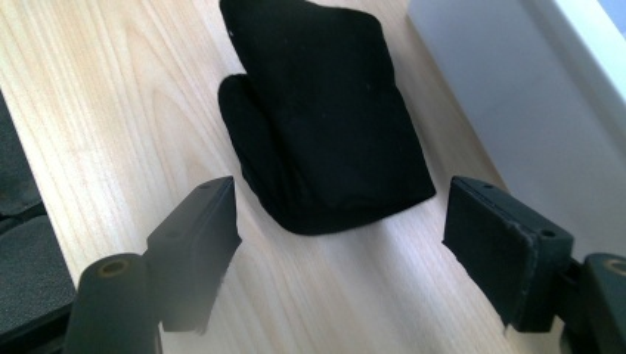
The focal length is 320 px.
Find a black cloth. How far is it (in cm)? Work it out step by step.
Pixel: (316, 117)
Endpoints: (229, 133), (394, 79)
Apparent size = sqrt((394 - 229)**2 + (133 - 79)**2) = 174 px
Real size ~ 7.8 cm
Depth = focal length * real size / apparent size = 320 * 7.8 / 174 = 14.3 cm
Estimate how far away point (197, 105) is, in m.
0.162
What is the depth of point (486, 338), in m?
0.144
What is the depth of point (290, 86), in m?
0.133
